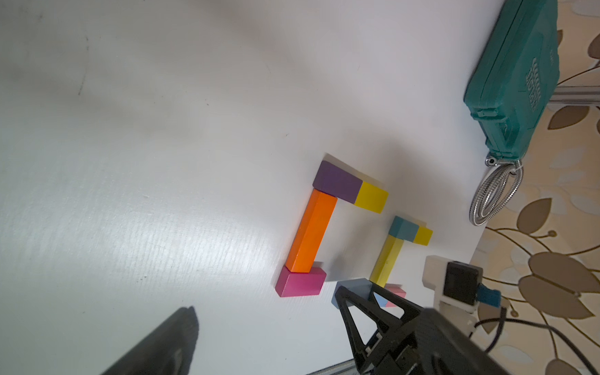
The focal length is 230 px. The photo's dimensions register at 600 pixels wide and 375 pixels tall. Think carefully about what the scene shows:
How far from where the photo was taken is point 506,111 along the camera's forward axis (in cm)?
35.5

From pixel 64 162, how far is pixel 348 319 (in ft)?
0.92

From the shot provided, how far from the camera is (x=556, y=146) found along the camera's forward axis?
616mm

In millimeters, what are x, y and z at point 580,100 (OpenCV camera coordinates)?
(754, -219, 591)

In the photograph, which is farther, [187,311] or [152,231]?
[152,231]

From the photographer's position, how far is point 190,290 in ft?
0.68

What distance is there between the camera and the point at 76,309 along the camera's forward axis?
0.17m

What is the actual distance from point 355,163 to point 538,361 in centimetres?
74.8

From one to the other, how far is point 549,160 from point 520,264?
0.28m

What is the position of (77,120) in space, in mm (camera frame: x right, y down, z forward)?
(-132, -37, 141)

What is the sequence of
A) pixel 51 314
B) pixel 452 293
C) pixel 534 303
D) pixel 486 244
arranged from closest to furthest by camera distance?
pixel 51 314
pixel 452 293
pixel 534 303
pixel 486 244

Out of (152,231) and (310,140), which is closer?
(152,231)

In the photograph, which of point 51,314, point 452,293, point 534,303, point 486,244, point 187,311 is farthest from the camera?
point 486,244

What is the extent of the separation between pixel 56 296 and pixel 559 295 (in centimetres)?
92.8

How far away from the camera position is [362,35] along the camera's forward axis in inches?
9.14

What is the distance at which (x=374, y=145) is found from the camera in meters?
0.29

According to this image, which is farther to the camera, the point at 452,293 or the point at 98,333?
the point at 452,293

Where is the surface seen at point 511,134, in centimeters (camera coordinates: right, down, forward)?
(40.7, -9.5, 42.6)

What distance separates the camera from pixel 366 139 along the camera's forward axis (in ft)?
0.90

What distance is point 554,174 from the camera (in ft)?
1.99

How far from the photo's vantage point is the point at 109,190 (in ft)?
0.52

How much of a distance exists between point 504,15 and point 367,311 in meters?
0.46

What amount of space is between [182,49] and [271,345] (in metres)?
0.30
